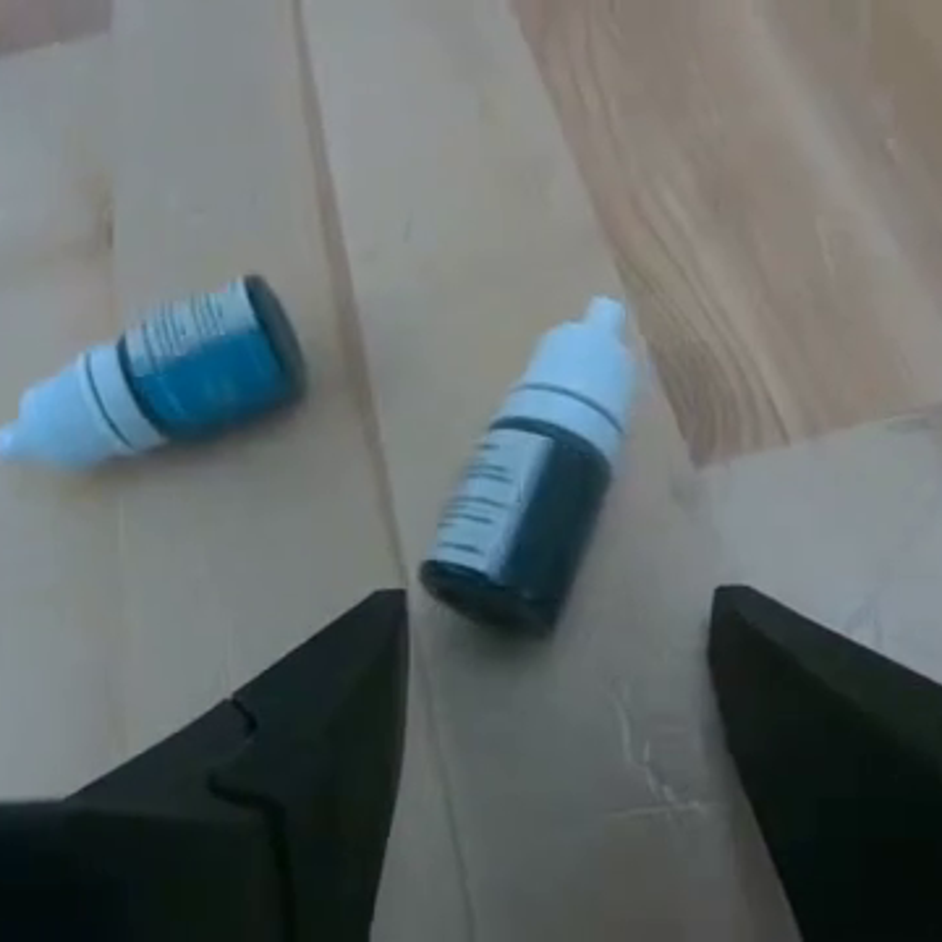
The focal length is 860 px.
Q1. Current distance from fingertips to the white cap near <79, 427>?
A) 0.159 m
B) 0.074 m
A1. B)

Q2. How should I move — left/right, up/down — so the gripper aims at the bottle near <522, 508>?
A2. 0.006 m left; 0.016 m up.

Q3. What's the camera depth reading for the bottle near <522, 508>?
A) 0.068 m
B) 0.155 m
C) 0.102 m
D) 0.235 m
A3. C)

